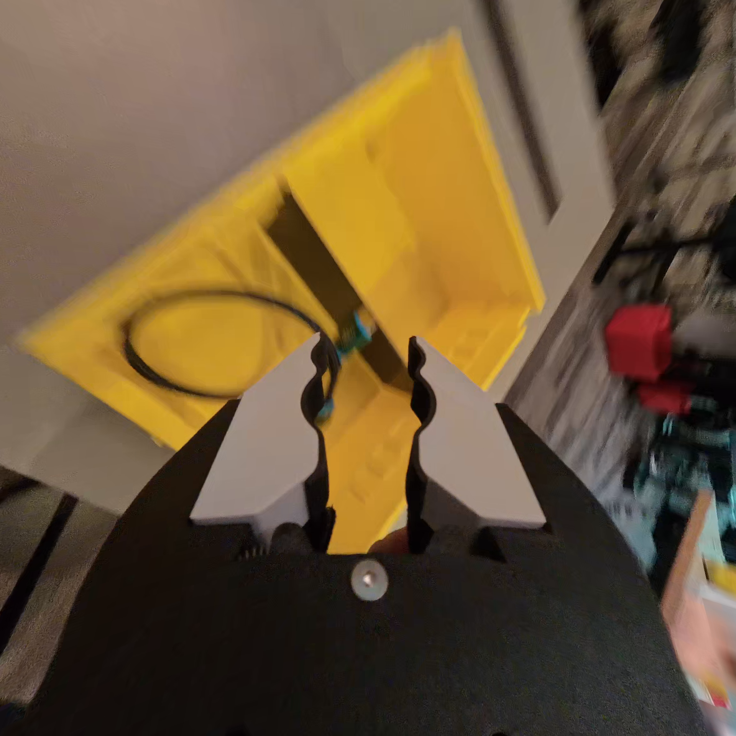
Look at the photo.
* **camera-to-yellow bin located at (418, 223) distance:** 307 mm
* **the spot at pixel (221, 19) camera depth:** 211 mm
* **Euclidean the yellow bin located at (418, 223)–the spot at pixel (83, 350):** 281 mm
